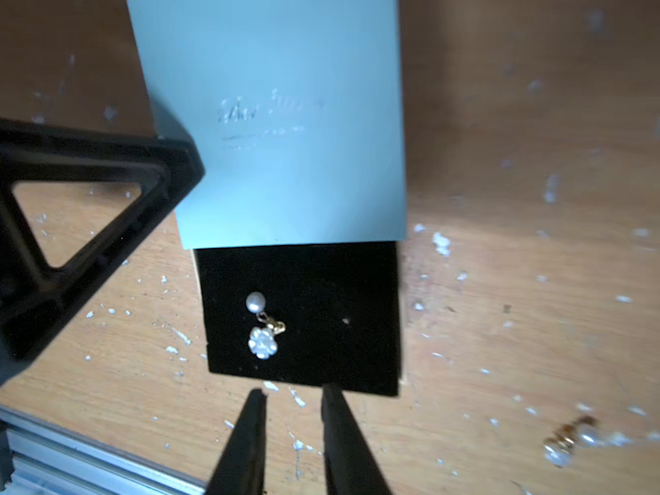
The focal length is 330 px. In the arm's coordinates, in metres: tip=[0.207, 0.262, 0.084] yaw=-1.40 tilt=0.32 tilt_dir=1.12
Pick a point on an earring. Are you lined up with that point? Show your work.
Earring: at (266, 333)
Where the gripper would land: (323, 322)
Error right in the picture ≈ -0.024 m
Error up in the picture ≈ -0.009 m
Picture right, in the arm's axes = (cos(yaw), sin(yaw)) = (cos(-1.40), sin(-1.40)) = (0.170, -0.985)
Picture up, in the arm's axes = (-sin(yaw), cos(yaw)) = (0.985, 0.170)
Move = error right × picture right + error up × picture up = -0.024 × (0.170, -0.985) + (-0.009) × (0.985, 0.170) = (-0.013, 0.022) m
New position = tip + move = (0.207, 0.262) + (-0.013, 0.022) = (0.194, 0.284) m
Length of the move = √((-0.013)² + 0.022²) = 0.026 m
Lined up (within 0.02 m)? 0.026 ≥ 0.02, so no
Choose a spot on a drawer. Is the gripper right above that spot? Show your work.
Drawer: at (350, 281)
Where the gripper would land: (323, 322)
Error right in the picture ≈ 0.009 m
Error up in the picture ≈ 0.018 m
Picture right, in the arm's axes = (cos(yaw), sin(yaw)) = (cos(-1.40), sin(-1.40)) = (0.170, -0.985)
Picture up, in the arm's axes = (-sin(yaw), cos(yaw)) = (0.985, 0.170)
Move = error right × picture right + error up × picture up = 0.009 × (0.170, -0.985) + 0.018 × (0.985, 0.170) = (0.019, -0.006) m
New position = tip + move = (0.207, 0.262) + (0.019, -0.006) = (0.226, 0.256) m
Length of the move = √(0.019² + (-0.006)²) = 0.01992 m
Lined up (within 0.02 m)? 0.01992 < 0.02, so yes
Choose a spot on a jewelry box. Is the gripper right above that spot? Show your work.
Jewelry box: at (268, 50)
Where the gripper would land: (323, 322)
Error right in the picture ≈ -0.021 m
Error up in the picture ≈ 0.094 m
Picture right, in the arm's axes = (cos(yaw), sin(yaw)) = (cos(-1.40), sin(-1.40)) = (0.170, -0.985)
Picture up, in the arm's axes = (-sin(yaw), cos(yaw)) = (0.985, 0.170)
Move = error right × picture right + error up × picture up = -0.021 × (0.170, -0.985) + 0.094 × (0.985, 0.170) = (0.089, 0.037) m
New position = tip + move = (0.207, 0.262) + (0.089, 0.037) = (0.296, 0.299) m
Length of the move = √(0.089² + 0.037²) = 0.096 m
Lined up (within 0.02 m)? 0.096 ≥ 0.02, so no
